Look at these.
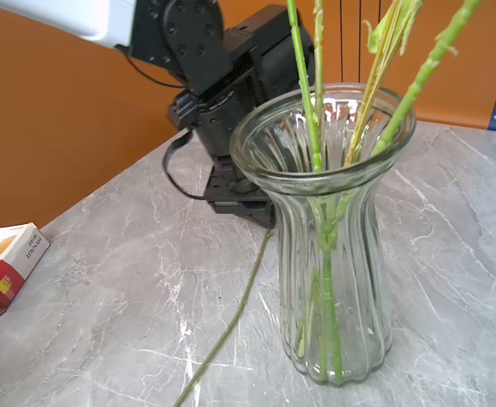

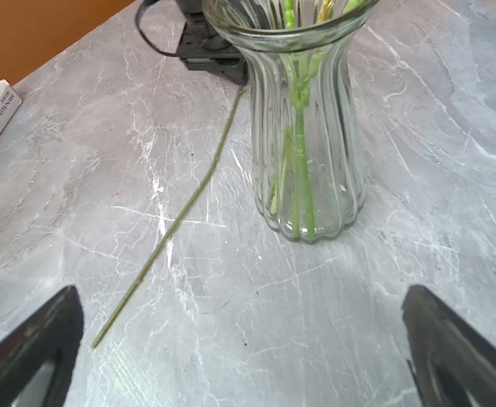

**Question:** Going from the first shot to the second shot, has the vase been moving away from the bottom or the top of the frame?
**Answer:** the bottom

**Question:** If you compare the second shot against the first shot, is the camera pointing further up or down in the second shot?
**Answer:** down

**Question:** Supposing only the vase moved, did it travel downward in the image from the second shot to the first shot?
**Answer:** yes

